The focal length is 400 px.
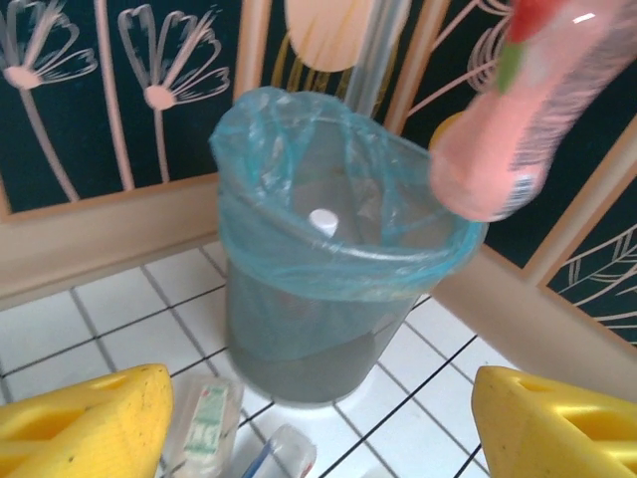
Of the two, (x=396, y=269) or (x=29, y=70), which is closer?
(x=396, y=269)

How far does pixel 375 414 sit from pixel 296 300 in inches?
9.79

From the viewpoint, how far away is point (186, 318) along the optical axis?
556 mm

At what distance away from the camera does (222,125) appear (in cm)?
39.0

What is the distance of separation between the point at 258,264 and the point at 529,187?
0.212 metres

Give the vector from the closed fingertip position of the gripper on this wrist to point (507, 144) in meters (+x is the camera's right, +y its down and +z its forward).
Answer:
(0.103, -0.087, 0.121)

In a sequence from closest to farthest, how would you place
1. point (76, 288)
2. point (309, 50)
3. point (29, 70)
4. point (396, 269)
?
point (396, 269)
point (29, 70)
point (76, 288)
point (309, 50)

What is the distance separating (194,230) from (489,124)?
0.579m

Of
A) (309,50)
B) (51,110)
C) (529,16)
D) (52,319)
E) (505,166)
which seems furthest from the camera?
(309,50)

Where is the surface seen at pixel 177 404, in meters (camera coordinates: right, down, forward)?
(-0.163, 0.192, 0.459)

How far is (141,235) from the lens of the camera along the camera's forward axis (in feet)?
2.066

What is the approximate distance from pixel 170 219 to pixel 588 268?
2.131 feet

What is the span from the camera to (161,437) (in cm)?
8.9

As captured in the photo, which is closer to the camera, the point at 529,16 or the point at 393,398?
the point at 529,16

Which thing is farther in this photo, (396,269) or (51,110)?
(51,110)

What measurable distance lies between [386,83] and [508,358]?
52.7 centimetres

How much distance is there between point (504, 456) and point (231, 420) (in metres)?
0.378

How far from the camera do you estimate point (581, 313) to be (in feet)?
1.950

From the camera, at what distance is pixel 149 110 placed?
0.518m

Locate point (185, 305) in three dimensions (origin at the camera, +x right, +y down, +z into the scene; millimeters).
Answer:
(-191, 93, 572)

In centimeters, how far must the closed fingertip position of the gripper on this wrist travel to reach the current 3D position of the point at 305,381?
37.3

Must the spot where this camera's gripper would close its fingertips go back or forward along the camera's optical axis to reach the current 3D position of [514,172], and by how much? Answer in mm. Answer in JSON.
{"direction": "forward", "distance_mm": 129}

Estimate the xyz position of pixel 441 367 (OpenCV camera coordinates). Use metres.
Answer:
(0.187, 0.190, 0.588)

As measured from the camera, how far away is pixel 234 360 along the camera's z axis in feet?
1.633

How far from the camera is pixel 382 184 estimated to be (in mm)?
495

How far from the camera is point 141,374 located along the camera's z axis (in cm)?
8.3

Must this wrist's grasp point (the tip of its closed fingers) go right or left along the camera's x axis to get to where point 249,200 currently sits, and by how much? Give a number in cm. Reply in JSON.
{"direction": "left", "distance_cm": 5.6}
